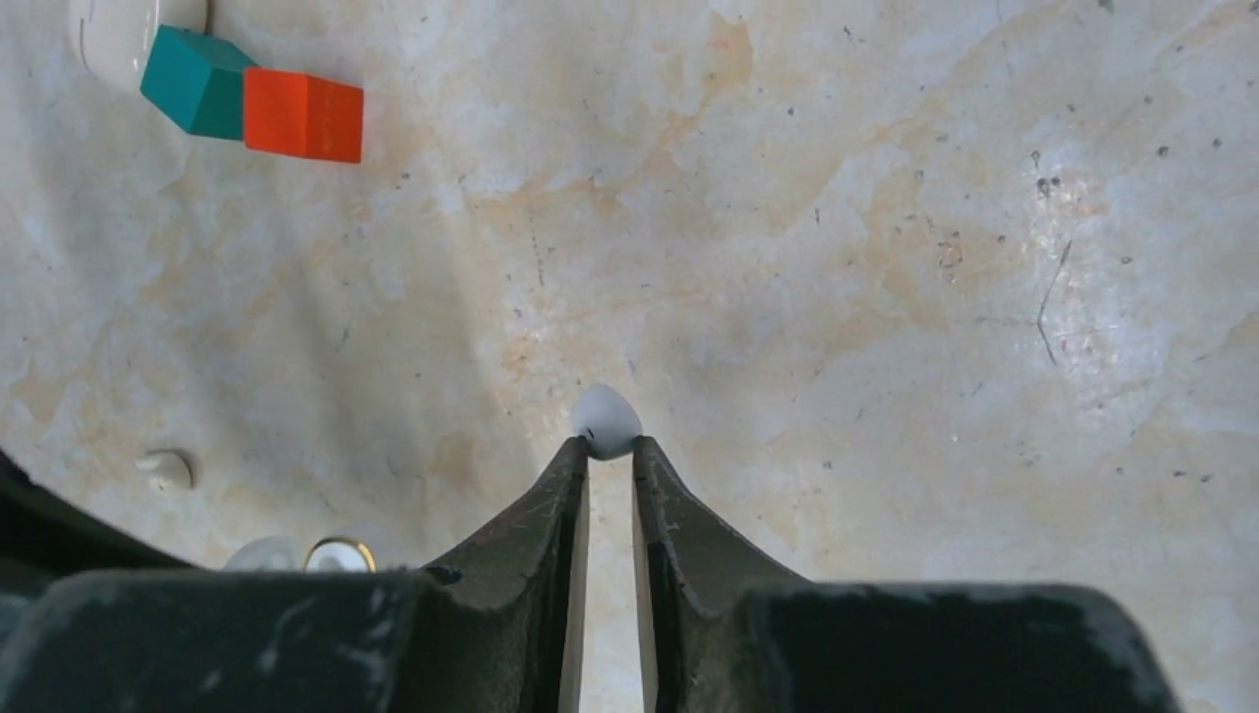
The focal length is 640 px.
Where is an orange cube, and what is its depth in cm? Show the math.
Location: (303, 110)
Edge pixels: (297, 156), (308, 75)
Apparent span = √((308 - 297)² + (156 - 75)²) = 82 px
Actual span ≈ 2.4 cm
Distance from the camera = focal length × actual span / apparent span = 640 × 2.4 / 82 = 18.7 cm
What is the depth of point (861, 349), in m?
0.18
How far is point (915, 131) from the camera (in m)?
0.17
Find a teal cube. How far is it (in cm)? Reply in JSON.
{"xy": [195, 73], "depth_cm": 20.6}
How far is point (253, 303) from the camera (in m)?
0.25
